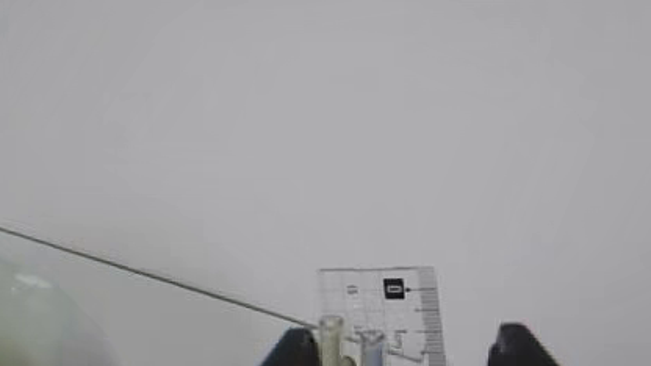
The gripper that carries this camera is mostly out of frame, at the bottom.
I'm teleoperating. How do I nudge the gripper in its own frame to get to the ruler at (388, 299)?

0.1 cm to the left / 2.3 cm down / 4.9 cm forward

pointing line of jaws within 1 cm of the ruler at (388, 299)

no

